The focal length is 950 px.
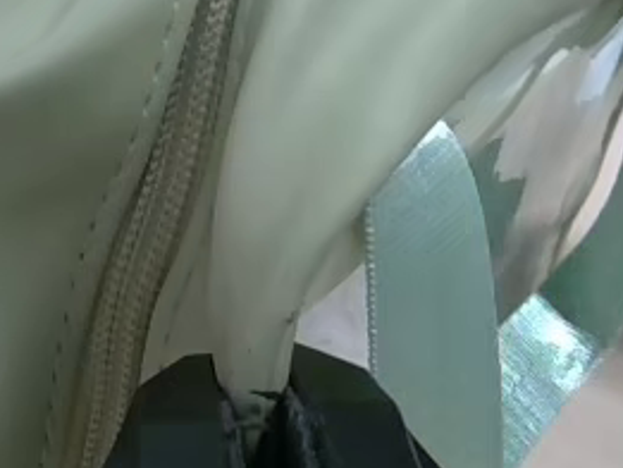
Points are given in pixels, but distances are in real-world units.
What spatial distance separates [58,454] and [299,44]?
2.17 inches

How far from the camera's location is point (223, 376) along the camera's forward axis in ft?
0.292

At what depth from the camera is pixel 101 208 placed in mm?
106

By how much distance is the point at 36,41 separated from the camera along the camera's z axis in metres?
0.103

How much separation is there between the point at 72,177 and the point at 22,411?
0.029 metres

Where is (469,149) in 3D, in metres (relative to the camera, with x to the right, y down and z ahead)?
(0.020, -0.011, 0.127)

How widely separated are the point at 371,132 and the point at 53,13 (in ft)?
0.128

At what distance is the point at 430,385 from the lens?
0.344ft

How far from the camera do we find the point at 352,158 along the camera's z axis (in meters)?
0.093

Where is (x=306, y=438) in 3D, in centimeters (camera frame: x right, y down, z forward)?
(0.0, 1.6, 7.6)

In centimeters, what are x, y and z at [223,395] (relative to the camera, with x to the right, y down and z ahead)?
(-0.8, 1.5, 8.6)

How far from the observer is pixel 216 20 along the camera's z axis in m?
0.104

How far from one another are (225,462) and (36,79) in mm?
50

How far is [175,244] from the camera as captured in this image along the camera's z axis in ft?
0.347

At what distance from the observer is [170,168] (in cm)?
10.5

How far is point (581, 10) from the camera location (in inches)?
5.50
